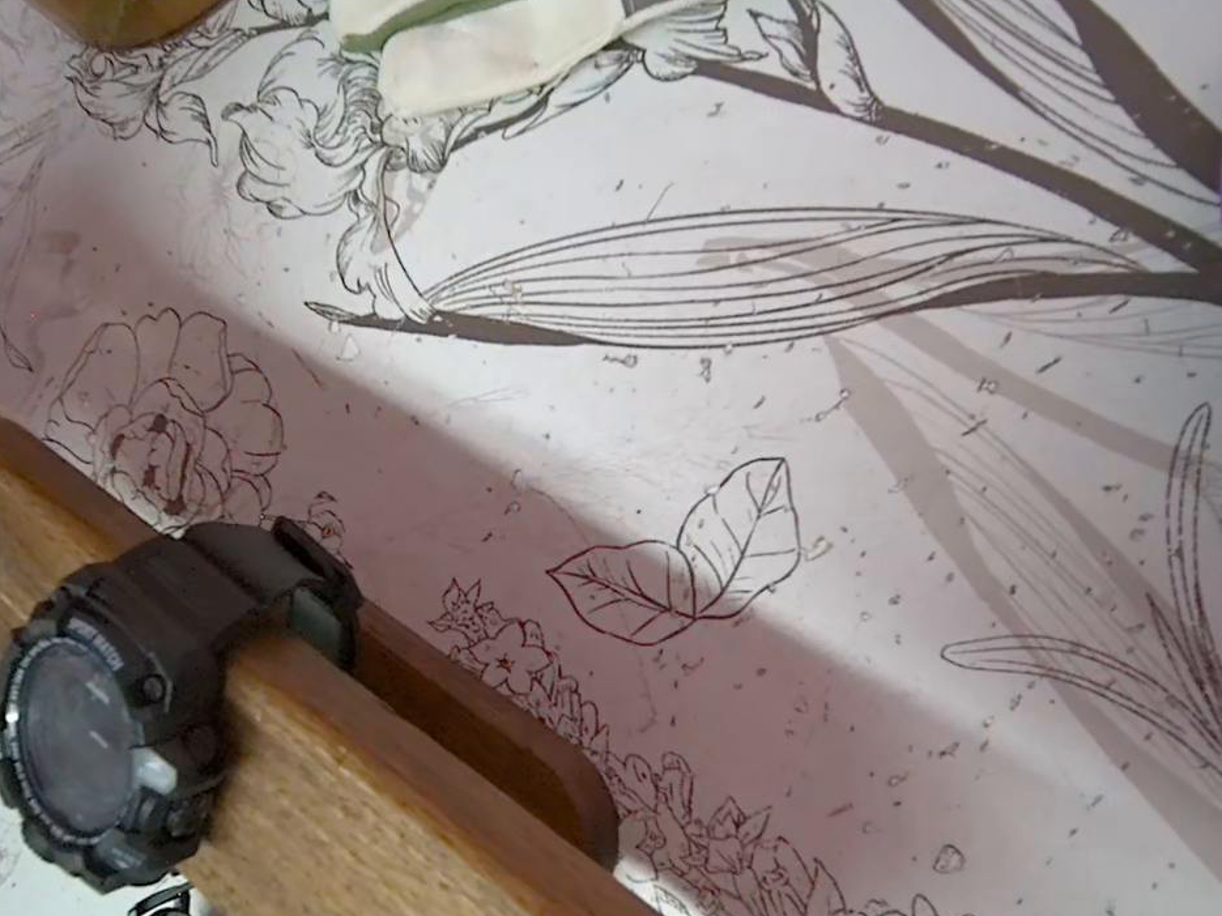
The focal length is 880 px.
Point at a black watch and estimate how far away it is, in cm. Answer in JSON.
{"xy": [114, 758], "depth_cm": 16.3}
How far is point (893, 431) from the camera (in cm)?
21.2
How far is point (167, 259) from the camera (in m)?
0.310
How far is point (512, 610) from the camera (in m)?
0.243
